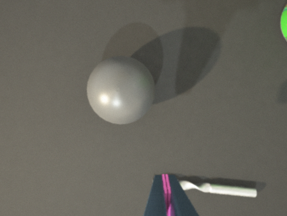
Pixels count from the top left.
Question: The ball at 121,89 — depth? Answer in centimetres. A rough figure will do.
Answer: About 17 cm

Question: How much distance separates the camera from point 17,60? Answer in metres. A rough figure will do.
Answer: About 0.22 m

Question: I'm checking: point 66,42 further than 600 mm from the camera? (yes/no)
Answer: No

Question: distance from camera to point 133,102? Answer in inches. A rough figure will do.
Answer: About 7 in

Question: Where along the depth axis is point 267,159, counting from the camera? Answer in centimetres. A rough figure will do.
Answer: About 23 cm

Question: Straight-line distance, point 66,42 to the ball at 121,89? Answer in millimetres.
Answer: About 93 mm

